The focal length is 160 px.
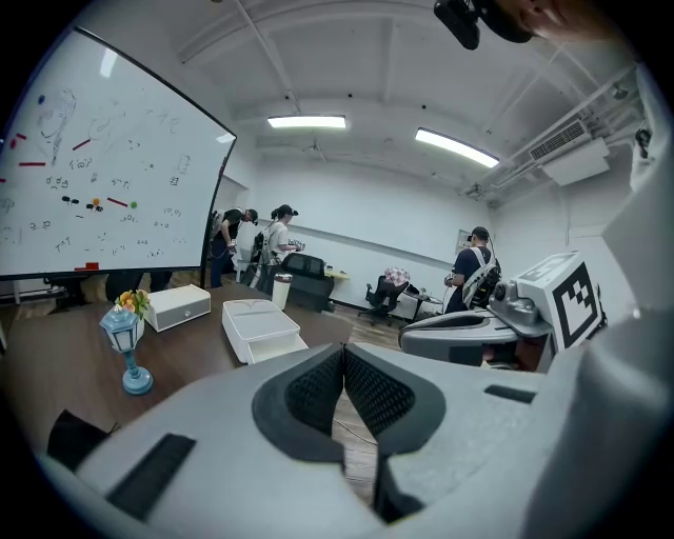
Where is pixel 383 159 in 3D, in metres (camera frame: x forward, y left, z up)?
(2.671, -0.867, 2.083)

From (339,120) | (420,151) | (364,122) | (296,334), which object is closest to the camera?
(296,334)

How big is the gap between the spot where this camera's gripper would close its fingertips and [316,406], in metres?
0.050

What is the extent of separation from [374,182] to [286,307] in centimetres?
309.8

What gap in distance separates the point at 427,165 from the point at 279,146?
3070 mm

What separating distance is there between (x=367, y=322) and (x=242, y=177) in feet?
13.001

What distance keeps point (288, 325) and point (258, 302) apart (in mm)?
190

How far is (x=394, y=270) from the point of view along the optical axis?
2.349m

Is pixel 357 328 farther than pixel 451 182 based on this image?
No

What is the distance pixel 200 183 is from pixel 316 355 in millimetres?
1084

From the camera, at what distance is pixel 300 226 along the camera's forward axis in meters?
3.247

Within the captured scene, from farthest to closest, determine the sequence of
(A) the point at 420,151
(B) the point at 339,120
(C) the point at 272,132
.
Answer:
1. (C) the point at 272,132
2. (A) the point at 420,151
3. (B) the point at 339,120

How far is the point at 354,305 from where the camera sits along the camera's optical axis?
318.7 centimetres

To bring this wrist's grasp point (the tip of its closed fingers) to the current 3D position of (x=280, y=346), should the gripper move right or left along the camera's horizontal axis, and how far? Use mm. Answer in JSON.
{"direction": "left", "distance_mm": 192}

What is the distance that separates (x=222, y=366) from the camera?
323 mm

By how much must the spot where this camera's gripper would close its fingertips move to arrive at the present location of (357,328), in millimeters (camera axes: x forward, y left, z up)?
(2258, -280, -917)

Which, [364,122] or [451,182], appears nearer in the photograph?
[364,122]

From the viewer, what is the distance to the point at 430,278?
2.972 meters

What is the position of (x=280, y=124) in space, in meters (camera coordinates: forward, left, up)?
(1.804, 0.864, 2.111)

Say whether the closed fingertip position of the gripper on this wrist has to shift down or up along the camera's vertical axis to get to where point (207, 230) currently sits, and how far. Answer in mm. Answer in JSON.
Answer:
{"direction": "up", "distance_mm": 281}

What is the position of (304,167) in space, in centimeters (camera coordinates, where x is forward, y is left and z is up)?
(315.3, 75.8, 220.3)

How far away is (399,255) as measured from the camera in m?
3.028

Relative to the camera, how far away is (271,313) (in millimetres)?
553

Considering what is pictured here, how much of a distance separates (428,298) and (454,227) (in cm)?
163.8

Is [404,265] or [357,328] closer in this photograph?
[357,328]

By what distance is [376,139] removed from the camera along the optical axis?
7.741 feet

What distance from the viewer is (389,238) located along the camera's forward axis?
302.8 centimetres
